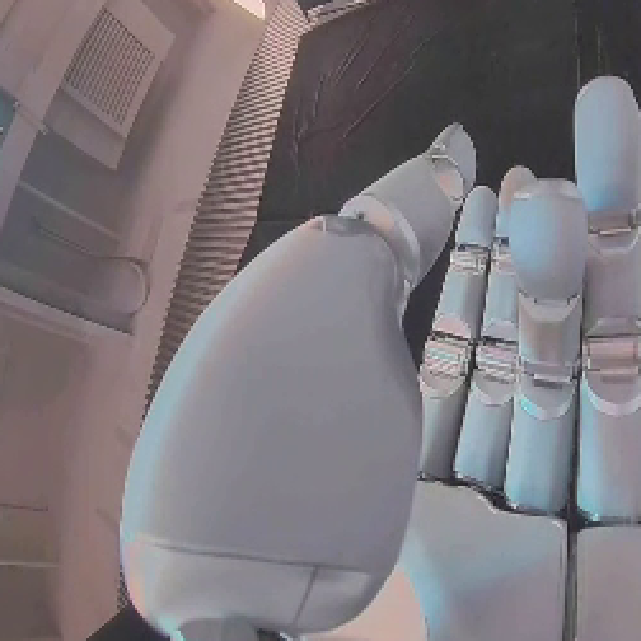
Q: Estimate how far from the lens the point at x=504, y=87 is. Tell me briefly.
A: Looks like 74 centimeters.
Q: How far does the camera sit from the point at x=357, y=3? Tell me briefly.
A: Maybe 114 centimeters.
Q: What is the direct line distance between the point at x=128, y=398 and the point at x=504, y=87? Tell me briefly.
A: Roughly 167 centimeters in a straight line.
Q: How far from the camera would you say the point at x=125, y=342 is? Answer in a sentence.
A: The camera is 147 centimeters from the point at x=125, y=342.
Q: camera to the point at x=100, y=517 distance pls
Answer in a sentence.
A: The depth is 143 centimeters.
Q: Let me know the depth of the point at x=151, y=123. Answer in a sentence.
A: That's 156 centimeters.
Q: Let me check the distance from the point at x=357, y=3 to the point at x=166, y=268. Tell me briefly.
A: Estimated: 117 centimeters.
Q: For this image, determine the depth of the point at x=166, y=268. Tell me briefly.
A: About 139 centimeters.
